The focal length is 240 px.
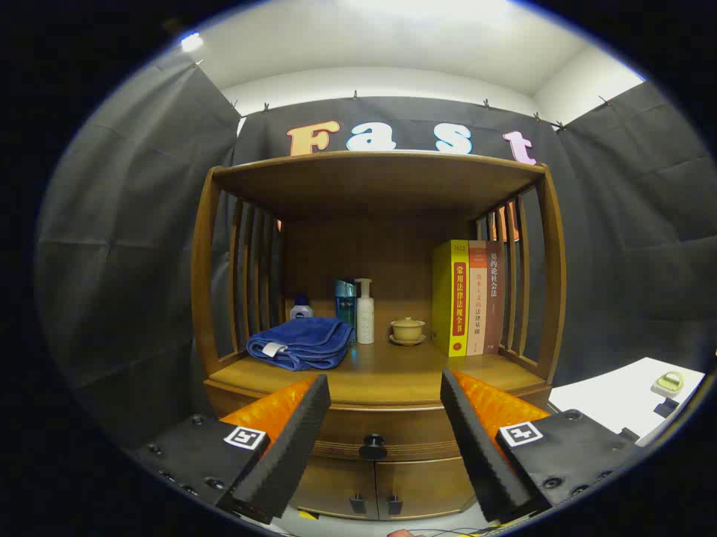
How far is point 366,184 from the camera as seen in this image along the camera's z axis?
0.45m

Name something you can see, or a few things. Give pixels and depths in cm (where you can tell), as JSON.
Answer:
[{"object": "wooden countertop", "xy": [388, 373], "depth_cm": 40.9}, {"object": "round dark knob", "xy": [374, 447], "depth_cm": 26.5}, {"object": "small jar", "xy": [301, 307], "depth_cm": 64.1}, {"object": "white table", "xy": [623, 399]}, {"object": "lidded yellow cup", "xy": [407, 329], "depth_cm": 56.5}, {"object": "folded blue towel", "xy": [302, 343], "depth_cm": 43.4}]

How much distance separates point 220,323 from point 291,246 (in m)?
0.48

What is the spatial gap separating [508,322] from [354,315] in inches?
14.85

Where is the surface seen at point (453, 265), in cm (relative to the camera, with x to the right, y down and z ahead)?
(20.2, -0.8, 49.4)

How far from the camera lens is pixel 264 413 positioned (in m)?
0.09

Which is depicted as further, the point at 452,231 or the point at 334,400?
the point at 452,231

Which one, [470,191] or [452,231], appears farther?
[452,231]

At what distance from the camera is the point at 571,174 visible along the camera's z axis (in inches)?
28.61

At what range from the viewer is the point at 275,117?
1.00m

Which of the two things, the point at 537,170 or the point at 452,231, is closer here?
the point at 537,170

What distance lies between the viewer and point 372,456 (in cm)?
26.1

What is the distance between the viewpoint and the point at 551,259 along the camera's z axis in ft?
0.99

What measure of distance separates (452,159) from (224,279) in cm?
94.9

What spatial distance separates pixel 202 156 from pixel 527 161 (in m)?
1.44

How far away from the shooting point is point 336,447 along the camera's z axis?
282 millimetres

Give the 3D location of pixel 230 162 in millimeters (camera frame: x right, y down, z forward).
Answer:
(-669, -620, 1013)

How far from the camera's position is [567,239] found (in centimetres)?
71.8
